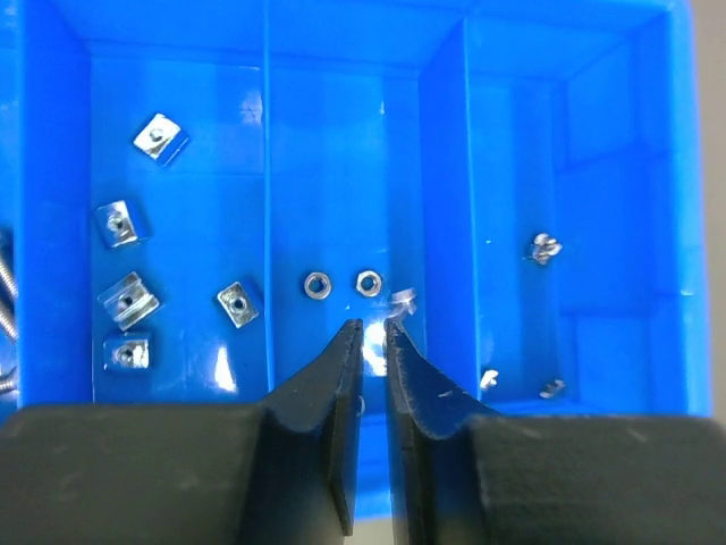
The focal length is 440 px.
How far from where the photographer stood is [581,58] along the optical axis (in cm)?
21.9

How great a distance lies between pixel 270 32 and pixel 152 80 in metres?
0.064

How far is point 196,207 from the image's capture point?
8.34 inches

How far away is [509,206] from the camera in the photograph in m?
0.248

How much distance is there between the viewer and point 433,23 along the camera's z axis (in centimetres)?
18.8

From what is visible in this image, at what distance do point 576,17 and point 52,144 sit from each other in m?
0.219

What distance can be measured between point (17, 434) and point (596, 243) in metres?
0.242

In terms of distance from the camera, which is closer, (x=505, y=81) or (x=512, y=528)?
(x=512, y=528)

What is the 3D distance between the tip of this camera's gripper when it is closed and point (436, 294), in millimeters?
80

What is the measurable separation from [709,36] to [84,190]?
1.250ft

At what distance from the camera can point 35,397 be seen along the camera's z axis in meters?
0.151

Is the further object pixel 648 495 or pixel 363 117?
pixel 363 117

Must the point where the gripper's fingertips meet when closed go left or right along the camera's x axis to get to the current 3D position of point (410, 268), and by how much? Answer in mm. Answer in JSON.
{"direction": "right", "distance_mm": 21}

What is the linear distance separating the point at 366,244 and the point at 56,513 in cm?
20.3

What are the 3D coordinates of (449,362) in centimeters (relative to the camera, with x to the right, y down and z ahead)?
(3.8, 4.2, 20.7)

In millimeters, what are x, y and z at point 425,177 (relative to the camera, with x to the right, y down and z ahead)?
(30, -50, 232)

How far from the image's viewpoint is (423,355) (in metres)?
0.108

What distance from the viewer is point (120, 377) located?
202 mm

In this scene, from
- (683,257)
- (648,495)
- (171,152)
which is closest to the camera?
(648,495)

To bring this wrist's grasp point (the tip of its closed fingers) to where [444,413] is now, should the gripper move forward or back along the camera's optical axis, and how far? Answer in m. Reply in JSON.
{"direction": "back", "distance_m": 0.076}

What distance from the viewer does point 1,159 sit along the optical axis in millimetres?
195

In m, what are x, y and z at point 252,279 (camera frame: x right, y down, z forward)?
(-0.057, 0.003, 0.216)

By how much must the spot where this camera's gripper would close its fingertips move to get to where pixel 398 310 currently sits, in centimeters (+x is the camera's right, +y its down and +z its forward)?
(1.5, 0.0, 8.2)

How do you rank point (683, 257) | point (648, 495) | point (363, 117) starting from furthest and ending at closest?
point (363, 117)
point (683, 257)
point (648, 495)

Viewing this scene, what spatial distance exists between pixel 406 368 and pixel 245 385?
0.137m

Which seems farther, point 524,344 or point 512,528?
point 524,344

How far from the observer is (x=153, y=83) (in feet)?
0.685
